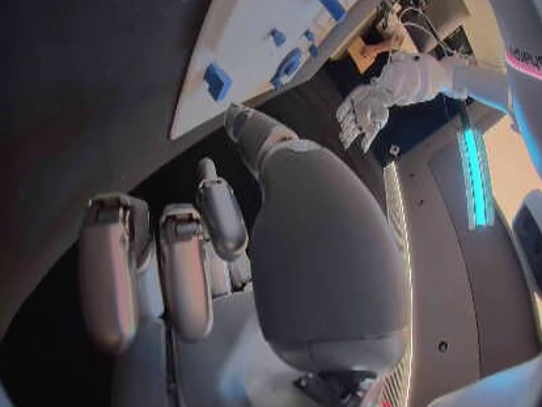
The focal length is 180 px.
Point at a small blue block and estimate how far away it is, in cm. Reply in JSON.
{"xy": [219, 83], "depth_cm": 14.7}
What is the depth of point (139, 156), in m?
0.17
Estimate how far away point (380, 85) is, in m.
0.36
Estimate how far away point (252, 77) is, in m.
0.25
